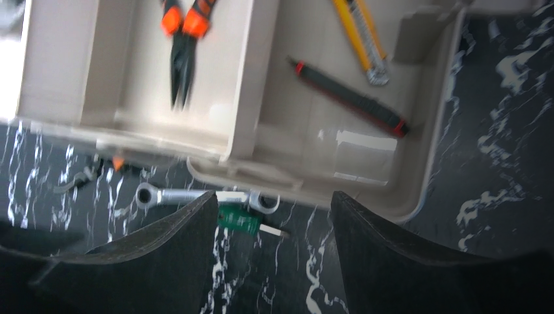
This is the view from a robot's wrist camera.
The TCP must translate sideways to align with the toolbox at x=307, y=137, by 1.6 in to the right.
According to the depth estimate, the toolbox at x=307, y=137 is 13.9 in from the camera.
